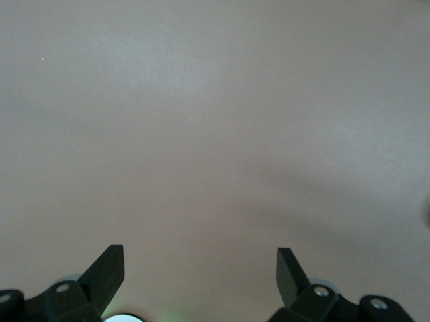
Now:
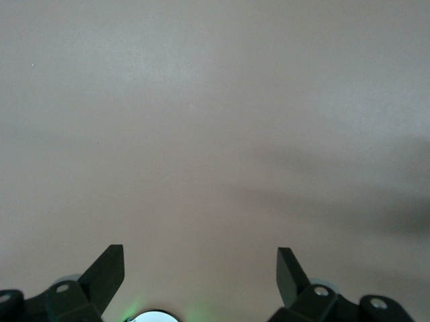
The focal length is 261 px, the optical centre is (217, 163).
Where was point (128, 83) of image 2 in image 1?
[132, 89]
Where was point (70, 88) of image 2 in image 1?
[75, 86]
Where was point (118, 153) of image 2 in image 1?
[113, 155]
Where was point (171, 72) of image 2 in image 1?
[175, 84]
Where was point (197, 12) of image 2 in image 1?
[207, 31]
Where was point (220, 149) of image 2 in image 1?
[213, 164]
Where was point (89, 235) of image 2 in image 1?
[73, 231]
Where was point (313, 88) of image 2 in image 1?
[309, 118]
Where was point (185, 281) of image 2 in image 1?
[162, 288]
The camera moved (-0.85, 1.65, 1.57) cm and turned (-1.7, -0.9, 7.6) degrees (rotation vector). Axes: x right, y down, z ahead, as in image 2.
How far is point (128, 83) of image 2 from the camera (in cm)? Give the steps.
Same point in image 1: (132, 89)
Lens distortion: small
Corrected for the turn = (132, 89) rotated by (1.7, 0.9, -7.6) degrees = (126, 93)
Parallax in y = 93 - 83 = 10 px
Pixels from centre = 93 - 163 = -70 px
Depth = (focal length * move down - pixels from centre * move ahead) / parallax = (261 * 1.65 - (-70) * 1.57) / 10 = (430.65 - (-109.9)) / 10 = 540.55 / 10 = 54.1 cm
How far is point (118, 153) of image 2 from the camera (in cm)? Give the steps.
Same point in image 1: (113, 155)
Lens distortion: small
Corrected for the turn = (113, 155) rotated by (1.7, 0.9, -7.6) degrees = (117, 161)
Parallax in y = 161 - 153 = 8 px, too small to triangulate
Depth by eye ~ 58.5 cm
